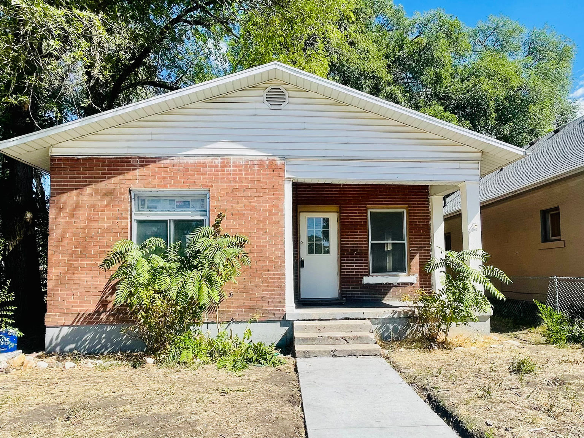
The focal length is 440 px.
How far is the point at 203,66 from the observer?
590 inches

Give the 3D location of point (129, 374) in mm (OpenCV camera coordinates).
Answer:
(-2314, 2209, 6249)

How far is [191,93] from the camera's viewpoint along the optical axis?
300 inches

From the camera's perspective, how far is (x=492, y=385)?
5431mm

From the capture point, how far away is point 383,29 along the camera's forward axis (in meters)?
25.1

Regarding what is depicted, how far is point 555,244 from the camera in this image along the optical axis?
11.0m

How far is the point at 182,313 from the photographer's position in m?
6.91

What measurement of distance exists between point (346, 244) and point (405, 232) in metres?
1.43

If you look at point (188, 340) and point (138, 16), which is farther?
point (138, 16)

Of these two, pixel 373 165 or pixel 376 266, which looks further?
pixel 376 266

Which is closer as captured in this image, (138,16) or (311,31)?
(138,16)

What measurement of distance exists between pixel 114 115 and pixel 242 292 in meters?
3.70

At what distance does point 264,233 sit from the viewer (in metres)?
7.89

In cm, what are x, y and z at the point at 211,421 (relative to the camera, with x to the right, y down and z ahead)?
(-80, 203, 443)

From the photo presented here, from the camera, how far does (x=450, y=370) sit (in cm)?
620

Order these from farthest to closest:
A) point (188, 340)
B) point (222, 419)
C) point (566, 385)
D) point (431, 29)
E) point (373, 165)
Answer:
1. point (431, 29)
2. point (373, 165)
3. point (188, 340)
4. point (566, 385)
5. point (222, 419)

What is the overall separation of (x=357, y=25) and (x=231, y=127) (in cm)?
1749

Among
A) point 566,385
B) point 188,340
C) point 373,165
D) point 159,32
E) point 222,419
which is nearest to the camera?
point 222,419

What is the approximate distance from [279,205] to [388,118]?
2.60m

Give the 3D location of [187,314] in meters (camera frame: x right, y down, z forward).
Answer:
(-1.65, 1.50, 6.95)

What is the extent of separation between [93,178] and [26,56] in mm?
3441

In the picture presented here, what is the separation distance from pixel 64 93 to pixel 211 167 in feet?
18.1

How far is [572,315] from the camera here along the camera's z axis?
9.65m
